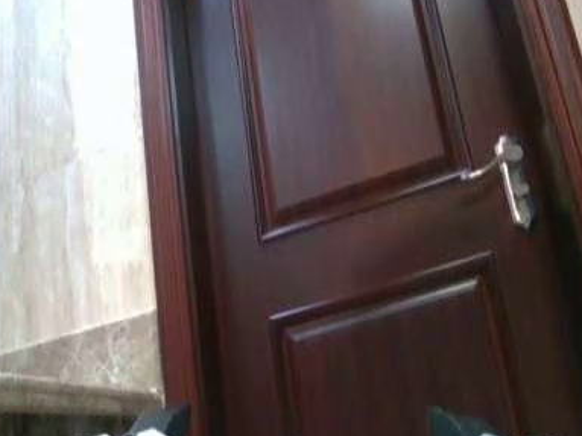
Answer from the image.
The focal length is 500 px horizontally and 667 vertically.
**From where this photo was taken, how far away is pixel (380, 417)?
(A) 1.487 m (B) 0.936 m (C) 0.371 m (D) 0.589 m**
(B)

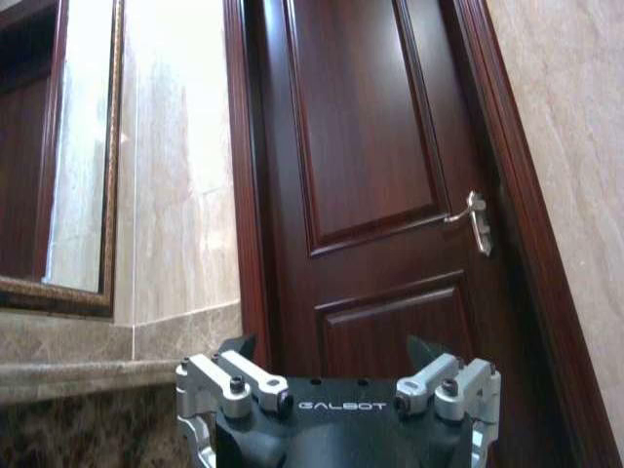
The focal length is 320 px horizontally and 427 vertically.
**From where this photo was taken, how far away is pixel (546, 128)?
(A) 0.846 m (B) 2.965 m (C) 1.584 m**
(A)

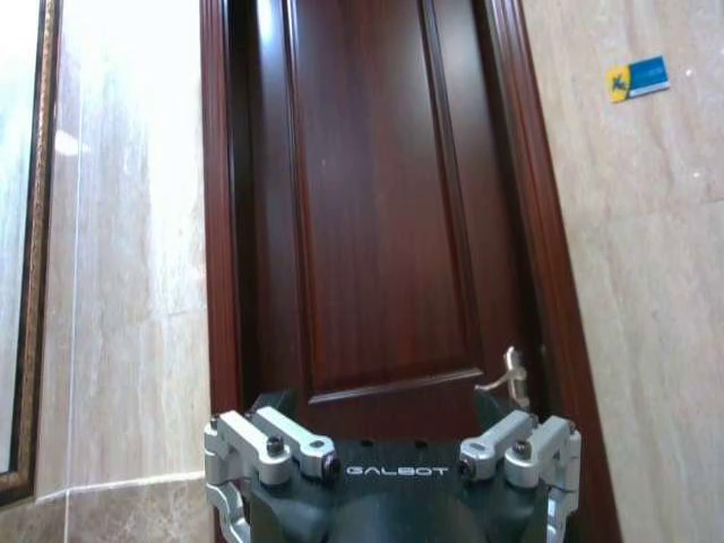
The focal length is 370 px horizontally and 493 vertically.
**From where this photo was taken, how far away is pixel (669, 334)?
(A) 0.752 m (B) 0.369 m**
(A)

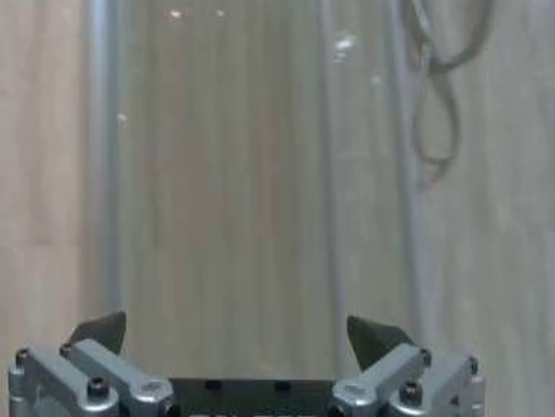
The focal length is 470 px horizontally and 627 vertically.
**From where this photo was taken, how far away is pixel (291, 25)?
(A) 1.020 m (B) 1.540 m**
(B)

